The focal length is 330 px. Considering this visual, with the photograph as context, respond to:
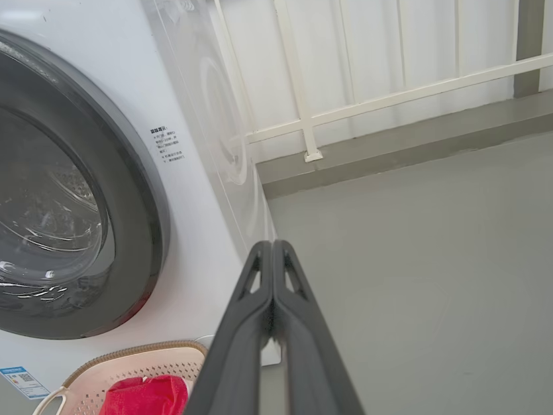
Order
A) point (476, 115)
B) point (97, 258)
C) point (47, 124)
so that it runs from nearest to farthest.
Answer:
point (47, 124) → point (97, 258) → point (476, 115)

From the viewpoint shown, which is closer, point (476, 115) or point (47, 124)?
point (47, 124)

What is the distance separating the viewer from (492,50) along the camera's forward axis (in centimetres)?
130.9

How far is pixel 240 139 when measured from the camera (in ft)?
2.48

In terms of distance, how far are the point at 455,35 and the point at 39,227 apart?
146.4cm

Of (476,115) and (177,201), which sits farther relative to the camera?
(476,115)

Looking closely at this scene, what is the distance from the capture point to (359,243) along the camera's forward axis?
0.94 m

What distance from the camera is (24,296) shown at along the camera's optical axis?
0.53 m

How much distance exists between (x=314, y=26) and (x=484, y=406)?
1316 millimetres

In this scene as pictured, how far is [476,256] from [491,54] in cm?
96.1

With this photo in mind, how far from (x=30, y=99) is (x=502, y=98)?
165.2 cm

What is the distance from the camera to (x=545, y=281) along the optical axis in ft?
2.17

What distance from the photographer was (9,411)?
70.5cm

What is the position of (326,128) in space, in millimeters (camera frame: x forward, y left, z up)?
(1514, -216, 357)

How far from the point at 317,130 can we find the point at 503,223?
86.4cm

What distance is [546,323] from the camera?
0.58 m

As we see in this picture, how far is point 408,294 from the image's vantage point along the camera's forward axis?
0.73 m

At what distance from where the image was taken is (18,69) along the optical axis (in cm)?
34.1

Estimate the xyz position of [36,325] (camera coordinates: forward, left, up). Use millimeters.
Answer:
(529, 416, -203)

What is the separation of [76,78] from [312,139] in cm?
108.2

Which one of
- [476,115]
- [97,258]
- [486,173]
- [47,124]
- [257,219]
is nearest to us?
[47,124]

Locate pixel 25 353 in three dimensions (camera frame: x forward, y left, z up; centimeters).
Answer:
(60.4, 50.1, -29.1)

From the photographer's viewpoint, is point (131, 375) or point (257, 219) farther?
point (257, 219)
